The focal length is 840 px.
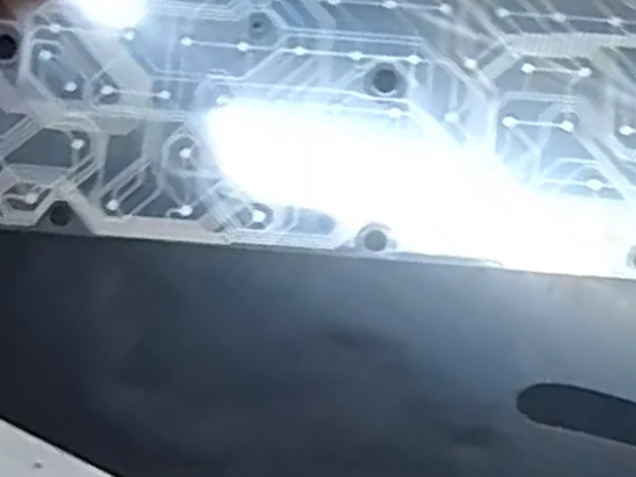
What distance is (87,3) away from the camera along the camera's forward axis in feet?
0.943

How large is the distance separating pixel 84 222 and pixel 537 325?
0.485 feet

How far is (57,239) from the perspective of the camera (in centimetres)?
27.7

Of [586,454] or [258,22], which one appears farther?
[258,22]

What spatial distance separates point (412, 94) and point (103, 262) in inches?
4.44

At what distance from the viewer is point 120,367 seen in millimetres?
261

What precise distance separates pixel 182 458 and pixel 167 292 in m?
0.050

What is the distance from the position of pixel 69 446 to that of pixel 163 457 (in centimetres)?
2.8

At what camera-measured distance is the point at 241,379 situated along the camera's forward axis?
0.852ft

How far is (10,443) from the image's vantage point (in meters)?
0.271

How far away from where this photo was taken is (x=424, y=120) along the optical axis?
0.272 metres

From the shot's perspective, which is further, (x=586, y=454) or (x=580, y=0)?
(x=580, y=0)

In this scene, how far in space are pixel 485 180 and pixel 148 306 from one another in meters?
0.113

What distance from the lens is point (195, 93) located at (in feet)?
0.931

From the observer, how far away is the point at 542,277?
26.0 cm

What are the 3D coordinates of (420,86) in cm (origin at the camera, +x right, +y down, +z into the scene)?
(3.4, -5.1, 27.5)

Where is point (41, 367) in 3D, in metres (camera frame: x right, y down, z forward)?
(-0.082, 0.038, 0.263)

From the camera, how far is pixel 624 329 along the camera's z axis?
257 mm

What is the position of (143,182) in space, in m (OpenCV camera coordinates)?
(-0.056, -0.018, 0.279)

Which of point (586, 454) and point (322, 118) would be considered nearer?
point (586, 454)

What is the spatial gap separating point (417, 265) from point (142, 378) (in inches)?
3.57
